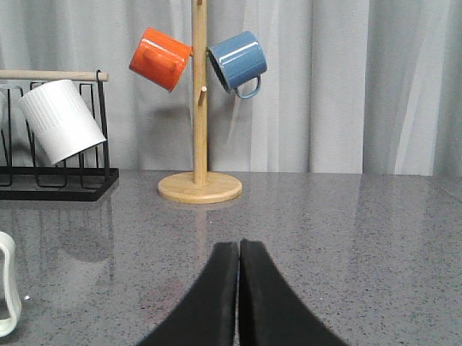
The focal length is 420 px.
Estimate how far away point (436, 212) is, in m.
0.601
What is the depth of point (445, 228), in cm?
54.6
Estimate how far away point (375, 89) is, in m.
0.750
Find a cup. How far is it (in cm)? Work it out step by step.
Location: (160, 56)
Edge pixels: (137, 47), (182, 70)
Apparent size = √((182 - 137)² + (70 - 47)²) = 51 px
Real size ≈ 6.9 cm
Depth = focal length × real size / apparent size = 420 × 6.9 / 51 = 56.8 cm
